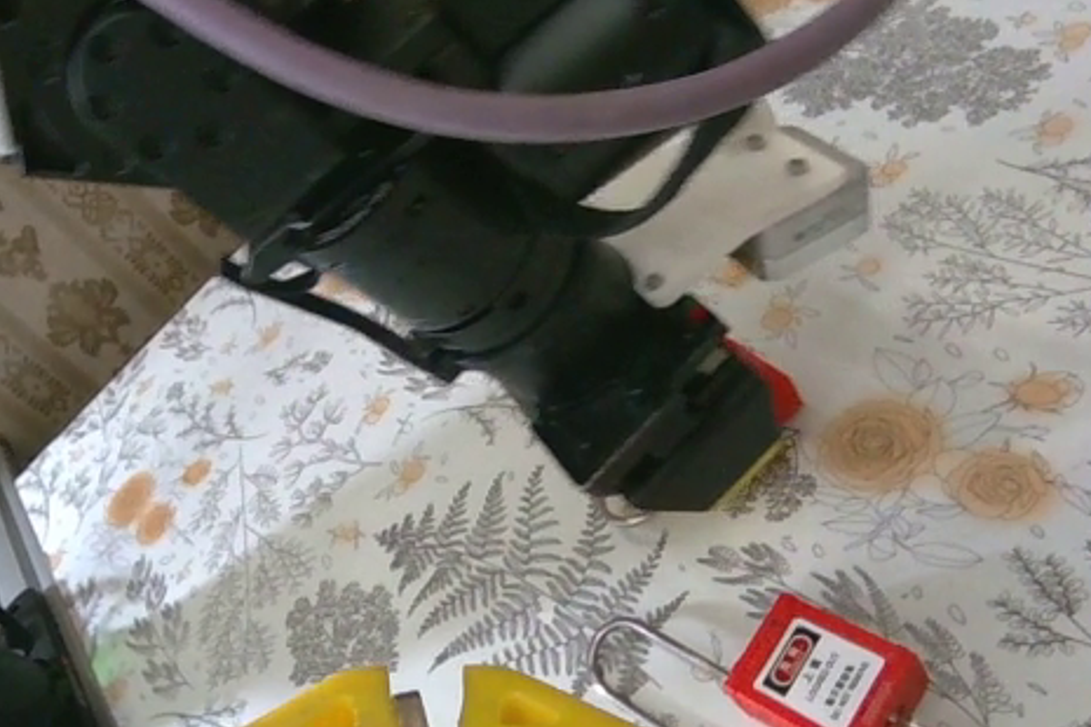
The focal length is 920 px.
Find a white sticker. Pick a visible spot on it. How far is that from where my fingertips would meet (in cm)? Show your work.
Where the fingertips would meet: at (426, 718), depth: about 9.3 cm
White sticker: at (817, 674), depth: about 27.6 cm
Forward = object depth - fingertip depth = 27.6 - 9.3 = 18.3 cm
Right of the fingertips: about 12.1 cm
Down from the fingertips: about 5.7 cm
Total distance = sqrt(forward^2 + right^2 + down^2) = sqrt(18.3^2 + 12.1^2 + 5.7^2) = 22.7 cm
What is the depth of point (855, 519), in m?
0.321
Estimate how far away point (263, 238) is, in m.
0.214
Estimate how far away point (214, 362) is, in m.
0.630
